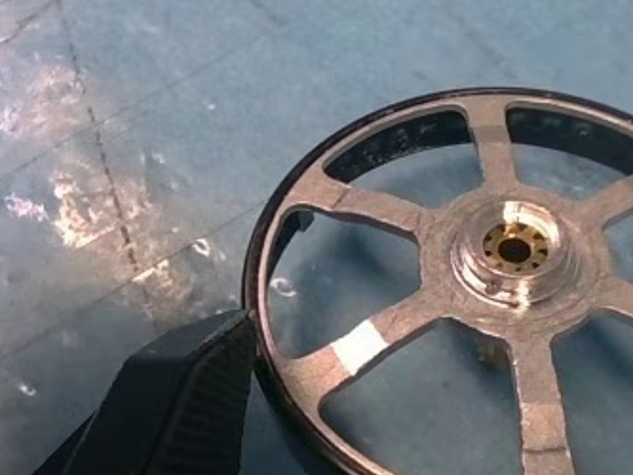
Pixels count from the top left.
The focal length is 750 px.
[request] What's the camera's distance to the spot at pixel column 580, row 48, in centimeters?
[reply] 17.4
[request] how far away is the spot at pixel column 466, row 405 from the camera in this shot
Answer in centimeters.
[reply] 12.8
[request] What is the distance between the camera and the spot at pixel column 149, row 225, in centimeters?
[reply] 16.1
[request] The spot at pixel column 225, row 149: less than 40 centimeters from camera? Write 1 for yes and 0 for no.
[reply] 1
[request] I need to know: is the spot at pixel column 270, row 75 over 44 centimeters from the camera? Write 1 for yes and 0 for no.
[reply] 0
